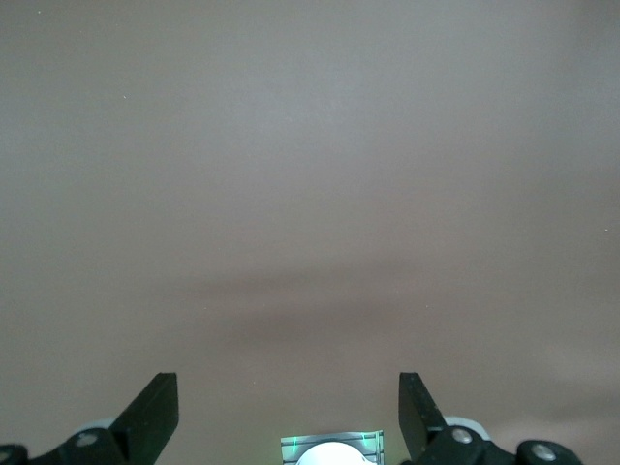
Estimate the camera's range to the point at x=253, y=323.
26.3 in
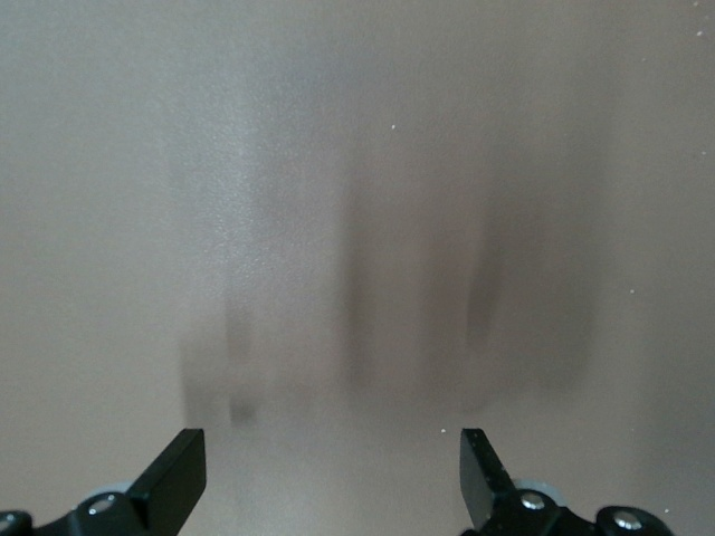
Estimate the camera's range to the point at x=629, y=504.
7.4 in
